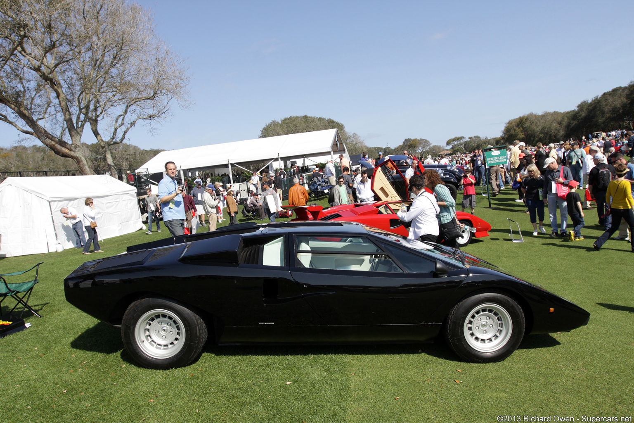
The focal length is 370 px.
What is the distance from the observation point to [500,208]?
13586 mm

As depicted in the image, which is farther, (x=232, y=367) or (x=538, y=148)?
(x=538, y=148)

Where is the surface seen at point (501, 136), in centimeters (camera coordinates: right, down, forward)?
(3844, -1559, 7775)

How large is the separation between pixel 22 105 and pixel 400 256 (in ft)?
84.4

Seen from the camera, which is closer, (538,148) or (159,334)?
(159,334)

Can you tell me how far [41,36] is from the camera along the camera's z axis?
19250 millimetres

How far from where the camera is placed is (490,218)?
1185 centimetres

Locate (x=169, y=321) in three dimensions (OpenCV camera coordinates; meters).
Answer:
(-1.41, 1.05, 3.57)

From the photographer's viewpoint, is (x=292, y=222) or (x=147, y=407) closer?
(x=147, y=407)

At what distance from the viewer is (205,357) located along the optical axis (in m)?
3.76

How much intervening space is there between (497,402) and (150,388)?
9.48ft

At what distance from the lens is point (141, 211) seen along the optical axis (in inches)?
770

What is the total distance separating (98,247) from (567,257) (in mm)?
12408

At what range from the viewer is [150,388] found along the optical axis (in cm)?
326

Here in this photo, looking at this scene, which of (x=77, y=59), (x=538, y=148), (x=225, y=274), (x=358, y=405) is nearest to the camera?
(x=358, y=405)

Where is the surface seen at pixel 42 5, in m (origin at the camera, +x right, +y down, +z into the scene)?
(-13.49, -10.08, 18.34)

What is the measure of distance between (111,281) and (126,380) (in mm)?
918

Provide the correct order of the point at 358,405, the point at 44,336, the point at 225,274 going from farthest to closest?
the point at 44,336 → the point at 225,274 → the point at 358,405

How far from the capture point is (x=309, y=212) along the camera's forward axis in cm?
796

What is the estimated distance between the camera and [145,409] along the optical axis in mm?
2971

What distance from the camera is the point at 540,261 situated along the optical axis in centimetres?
693

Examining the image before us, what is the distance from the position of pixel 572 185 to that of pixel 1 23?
24.2 metres

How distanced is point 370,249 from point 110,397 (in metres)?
2.65
